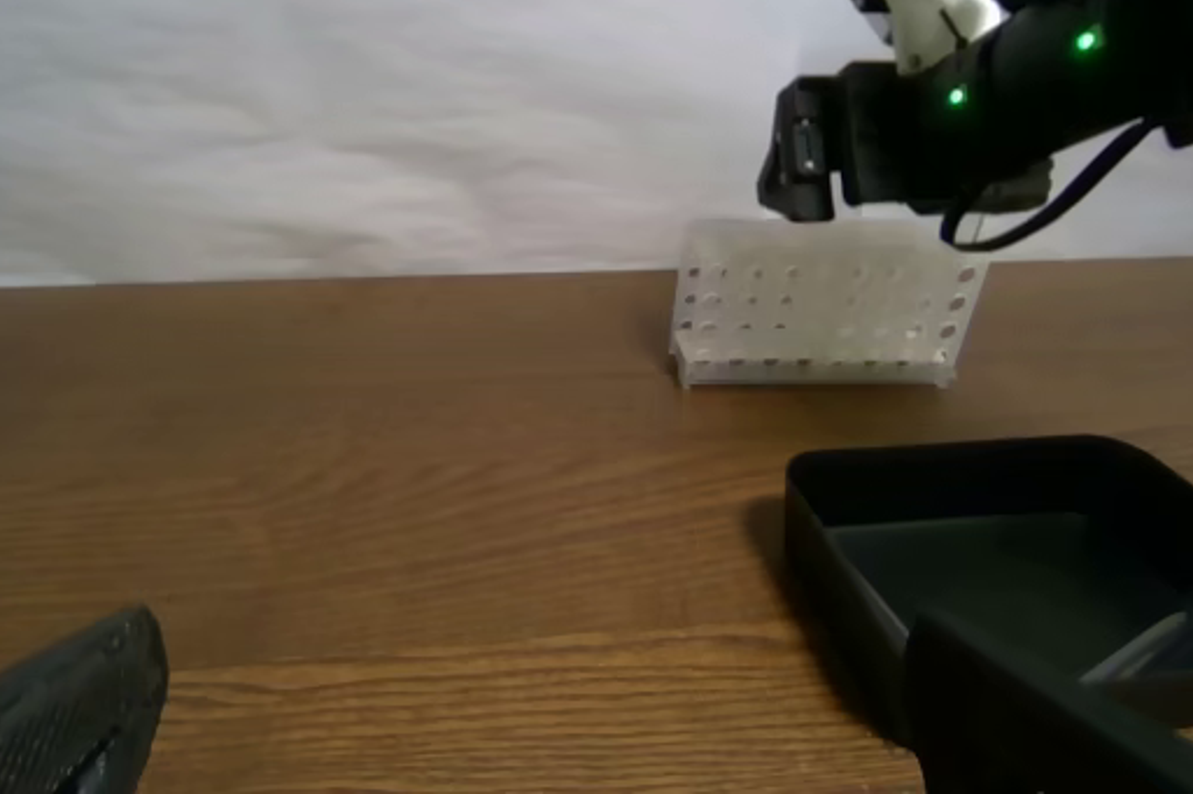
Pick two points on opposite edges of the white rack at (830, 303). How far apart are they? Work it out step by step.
Actual size ≈ 18.8 cm
Edge pixels: (676, 305), (974, 302)
Size in pixels = √((974 − 676)² + (305 − 302)²) = 298 px
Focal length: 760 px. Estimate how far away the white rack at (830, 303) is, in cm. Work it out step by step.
Distance from the camera = focal length × actual size ÷ size in pixels = 760 × 18.8 ÷ 298 = 47.9 cm
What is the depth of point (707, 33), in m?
0.56
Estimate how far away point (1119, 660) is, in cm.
30.3
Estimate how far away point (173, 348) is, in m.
0.52
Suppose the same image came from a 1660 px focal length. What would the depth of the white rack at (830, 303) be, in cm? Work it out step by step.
Distance from the camera = focal length × actual size ÷ size in pixels = 1660 × 18.8 ÷ 298 = 104.7 cm
